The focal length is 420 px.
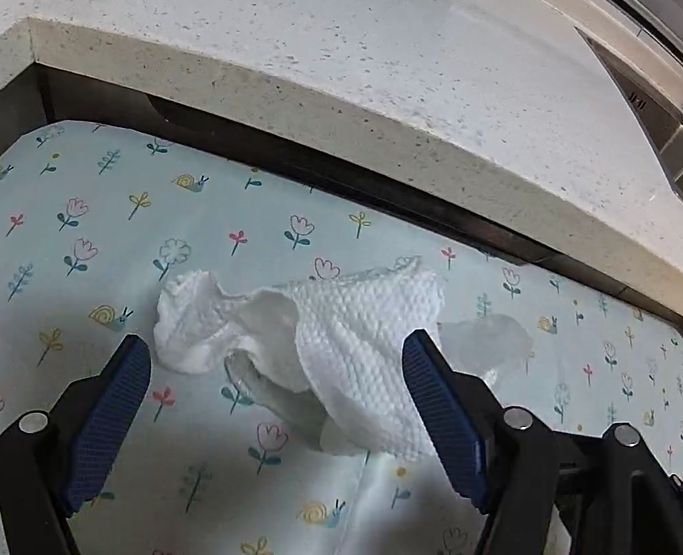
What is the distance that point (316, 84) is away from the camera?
0.656 ft

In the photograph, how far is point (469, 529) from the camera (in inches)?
7.15

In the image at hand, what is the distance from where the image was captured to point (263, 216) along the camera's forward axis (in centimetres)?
23.8

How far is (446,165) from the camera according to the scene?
8.76 inches

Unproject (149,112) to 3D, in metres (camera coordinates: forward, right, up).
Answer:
(0.230, -0.122, 0.105)

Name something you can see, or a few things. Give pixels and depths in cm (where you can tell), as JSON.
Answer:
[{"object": "speckled white counter", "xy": [273, 11], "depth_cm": 23.1}, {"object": "flowered tablecloth", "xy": [15, 272], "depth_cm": 17.2}, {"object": "clear plastic wrap", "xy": [487, 339]}, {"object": "crumpled white paper towel", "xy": [340, 347], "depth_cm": 16.7}]

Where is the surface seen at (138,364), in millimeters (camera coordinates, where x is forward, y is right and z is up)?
(99, -52, -24)

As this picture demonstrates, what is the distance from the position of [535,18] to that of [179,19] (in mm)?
499

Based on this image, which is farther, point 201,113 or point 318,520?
point 201,113

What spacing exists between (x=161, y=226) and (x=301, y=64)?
120 mm

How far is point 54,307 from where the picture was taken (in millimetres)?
172

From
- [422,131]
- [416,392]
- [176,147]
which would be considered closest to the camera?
[416,392]

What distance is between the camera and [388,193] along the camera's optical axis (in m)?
0.256

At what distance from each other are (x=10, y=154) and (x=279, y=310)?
224 mm

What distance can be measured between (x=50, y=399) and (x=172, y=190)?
13.9cm

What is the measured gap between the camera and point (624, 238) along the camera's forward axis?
23.8 centimetres

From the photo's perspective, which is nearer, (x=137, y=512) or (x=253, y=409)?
(x=137, y=512)

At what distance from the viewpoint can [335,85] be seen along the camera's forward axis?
20.4 cm
